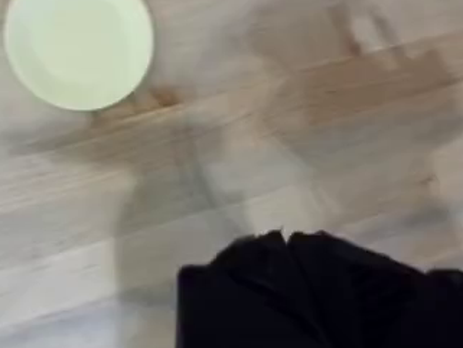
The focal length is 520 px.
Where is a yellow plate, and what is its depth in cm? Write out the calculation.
Position in the image: (81, 35)
Opposite edges: (3, 23), (153, 48)
Apparent size = sqrt((153 - 3)**2 + (48 - 23)**2) = 152 px
Real size ~ 11.8 cm
Depth = focal length * real size / apparent size = 520 * 11.8 / 152 = 40.4 cm
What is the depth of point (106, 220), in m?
0.43
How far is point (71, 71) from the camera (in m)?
0.42
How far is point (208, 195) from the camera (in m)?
0.44
